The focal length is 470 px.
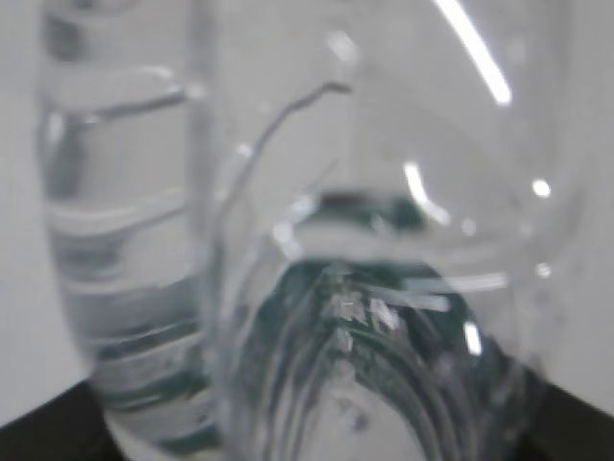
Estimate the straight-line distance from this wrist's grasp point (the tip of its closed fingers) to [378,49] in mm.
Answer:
254

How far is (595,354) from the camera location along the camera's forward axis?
0.307m

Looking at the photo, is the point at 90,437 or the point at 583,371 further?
the point at 583,371

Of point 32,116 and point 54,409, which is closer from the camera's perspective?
point 54,409

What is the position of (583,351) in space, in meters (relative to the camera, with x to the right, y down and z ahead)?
(0.177, 0.089, 0.307)

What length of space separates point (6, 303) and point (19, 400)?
76mm

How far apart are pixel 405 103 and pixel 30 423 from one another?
302 millimetres

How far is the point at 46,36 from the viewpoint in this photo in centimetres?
32.5

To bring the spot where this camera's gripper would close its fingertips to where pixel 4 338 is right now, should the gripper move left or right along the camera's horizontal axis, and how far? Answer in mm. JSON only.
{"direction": "left", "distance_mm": 209}

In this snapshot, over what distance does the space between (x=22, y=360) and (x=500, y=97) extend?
1.271 feet

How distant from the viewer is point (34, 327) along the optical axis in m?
0.354

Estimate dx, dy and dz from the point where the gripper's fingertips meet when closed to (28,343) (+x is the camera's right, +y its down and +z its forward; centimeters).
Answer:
(-20.6, 7.0, 22.8)

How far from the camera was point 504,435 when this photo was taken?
72 mm

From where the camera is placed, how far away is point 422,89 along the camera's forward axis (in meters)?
0.329

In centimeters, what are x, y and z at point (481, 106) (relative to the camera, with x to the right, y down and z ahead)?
(11.9, -7.4, 32.6)

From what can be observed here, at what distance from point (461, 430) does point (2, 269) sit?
32.9 centimetres

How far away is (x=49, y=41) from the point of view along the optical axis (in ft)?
1.066

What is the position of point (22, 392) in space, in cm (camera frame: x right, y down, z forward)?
(-20.9, 13.1, 34.6)

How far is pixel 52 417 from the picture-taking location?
69 mm

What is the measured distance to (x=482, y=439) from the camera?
0.081 meters

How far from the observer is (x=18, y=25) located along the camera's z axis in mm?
316

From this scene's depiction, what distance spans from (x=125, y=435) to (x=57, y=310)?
354mm

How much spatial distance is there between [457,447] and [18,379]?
35.3cm

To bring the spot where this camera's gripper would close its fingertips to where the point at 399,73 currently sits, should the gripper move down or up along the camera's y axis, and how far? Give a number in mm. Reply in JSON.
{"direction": "up", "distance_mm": 123}

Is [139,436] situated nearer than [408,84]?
Yes
